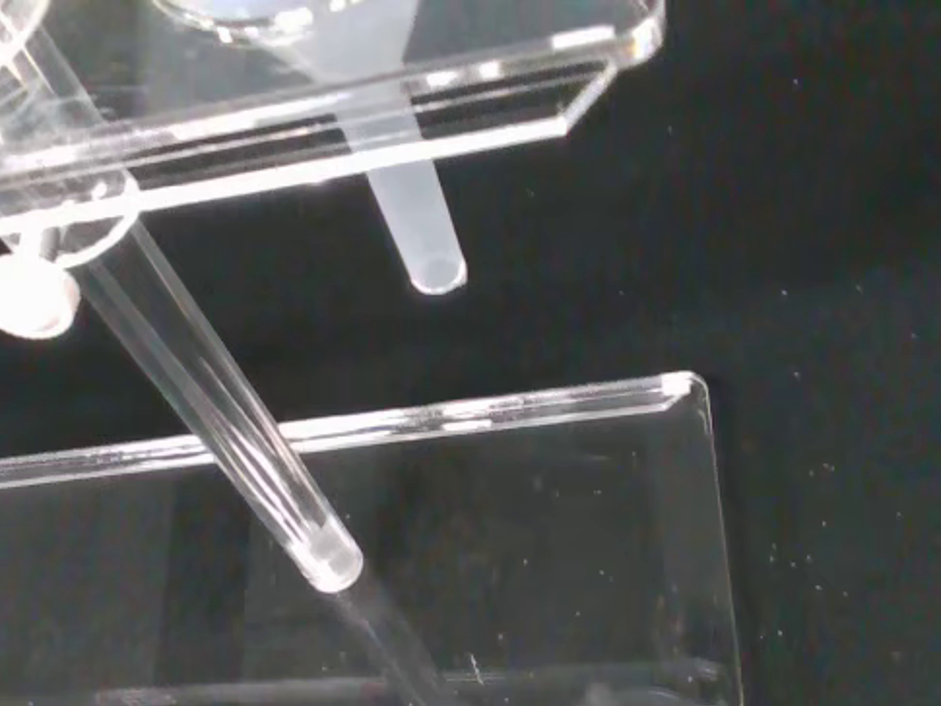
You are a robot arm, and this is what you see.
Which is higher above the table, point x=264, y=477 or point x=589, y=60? It's point x=589, y=60.
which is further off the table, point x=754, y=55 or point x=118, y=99 It's point x=118, y=99.
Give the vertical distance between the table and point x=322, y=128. It's 18.2cm up.
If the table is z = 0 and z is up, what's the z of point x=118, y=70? Its height is 18.5cm.
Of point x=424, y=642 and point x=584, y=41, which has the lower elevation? It's point x=424, y=642.
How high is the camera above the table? The camera is at 27.1cm.
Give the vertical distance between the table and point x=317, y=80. Its height is 18.5cm.
